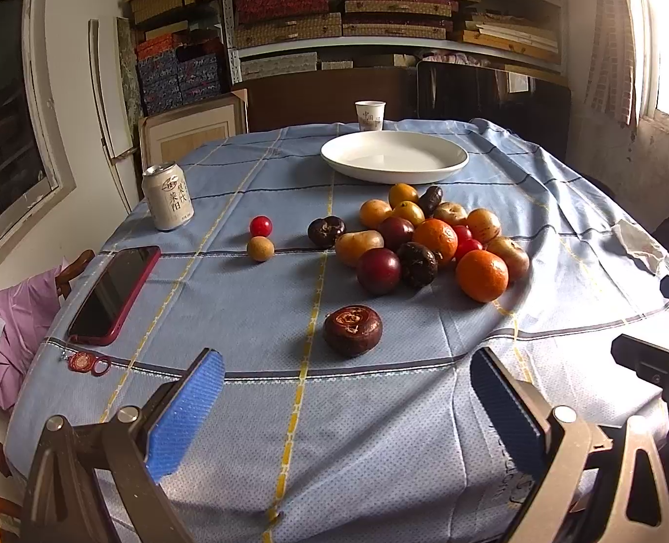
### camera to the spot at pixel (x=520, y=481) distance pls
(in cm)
10.8

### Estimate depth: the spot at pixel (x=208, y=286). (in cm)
29.2

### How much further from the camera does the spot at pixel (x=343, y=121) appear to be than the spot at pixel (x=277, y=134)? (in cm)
64.8

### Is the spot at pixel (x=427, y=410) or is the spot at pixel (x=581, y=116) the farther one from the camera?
spot at pixel (x=581, y=116)

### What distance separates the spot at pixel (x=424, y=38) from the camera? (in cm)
115.3

